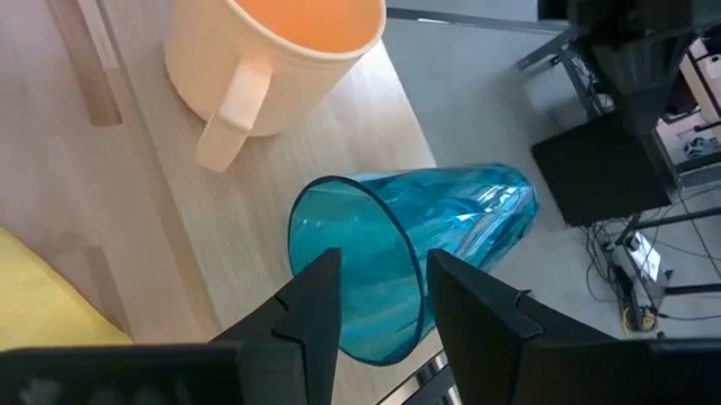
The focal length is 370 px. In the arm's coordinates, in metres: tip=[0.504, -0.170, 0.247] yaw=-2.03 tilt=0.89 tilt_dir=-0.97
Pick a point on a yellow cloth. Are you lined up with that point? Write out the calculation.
Yellow cloth: pixel (49, 318)
Spot straight below the gripper: (272, 301)
Offset right in the image ≈ -0.108 m
Offset up in the image ≈ -0.007 m
Image right, in the arm's axes = (cos(yaw), sin(yaw)) = (cos(-2.03), sin(-2.03)) = (-0.443, -0.896)
Image up, in the arm's axes = (-sin(yaw), cos(yaw)) = (0.896, -0.443)
Move = offset right × image right + offset up × image up = -0.108 × (-0.443, -0.896) + (-0.007) × (0.896, -0.443) = (0.042, 0.100) m
Target = tip + move = (0.504, -0.170) + (0.042, 0.100) = (0.546, -0.070) m
Distance to move = √(0.042² + 0.100²) = 0.108 m
Lined up (within 0.02 m)? 0.108 ≥ 0.02, so no
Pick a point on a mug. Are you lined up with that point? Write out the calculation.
Mug: pixel (261, 54)
Spot straight below the gripper: (272, 301)
Offset right in the image ≈ -0.042 m
Offset up in the image ≈ 0.078 m
Image right, in the arm's axes = (cos(yaw), sin(yaw)) = (cos(-2.03), sin(-2.03)) = (-0.443, -0.896)
Image up, in the arm's axes = (-sin(yaw), cos(yaw)) = (0.896, -0.443)
Move = offset right × image right + offset up × image up = -0.042 × (-0.443, -0.896) + 0.078 × (0.896, -0.443) = (0.088, 0.003) m
Target = tip + move = (0.504, -0.170) + (0.088, 0.003) = (0.592, -0.167) m
Distance to move = √(0.088² + 0.003²) = 0.088 m
Lined up (within 0.02 m)? 0.088 ≥ 0.02, so no
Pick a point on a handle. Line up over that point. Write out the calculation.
Handle: pixel (231, 123)
Spot straight below the gripper: (272, 301)
Offset right in the image ≈ -0.047 m
Offset up in the image ≈ 0.050 m
Image right, in the arm's axes = (cos(yaw), sin(yaw)) = (cos(-2.03), sin(-2.03)) = (-0.443, -0.896)
Image up, in the arm's axes = (-sin(yaw), cos(yaw)) = (0.896, -0.443)
Move = offset right × image right + offset up × image up = -0.047 × (-0.443, -0.896) + 0.050 × (0.896, -0.443) = (0.066, 0.020) m
Target = tip + move = (0.504, -0.170) + (0.066, 0.020) = (0.570, -0.150) m
Distance to move = √(0.066² + 0.020²) = 0.069 m
Lined up already (within 0.02 m)? 0.069 ≥ 0.02, so no
